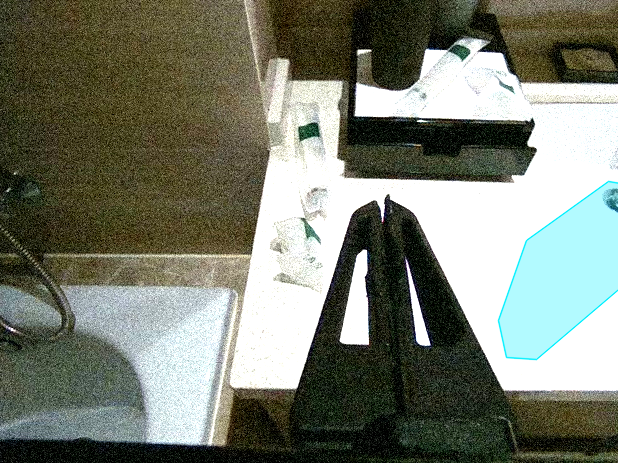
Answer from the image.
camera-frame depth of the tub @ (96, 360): 74.4 cm
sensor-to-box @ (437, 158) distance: 46.6 cm
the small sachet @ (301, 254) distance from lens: 40.4 cm
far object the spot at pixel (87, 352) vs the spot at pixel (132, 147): the spot at pixel (87, 352)
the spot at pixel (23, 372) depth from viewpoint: 83.0 cm
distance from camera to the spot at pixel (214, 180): 60.6 cm
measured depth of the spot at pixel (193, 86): 48.2 cm
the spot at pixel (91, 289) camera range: 72.0 cm
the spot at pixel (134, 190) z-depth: 63.7 cm
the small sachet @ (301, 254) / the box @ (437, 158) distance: 19.6 cm
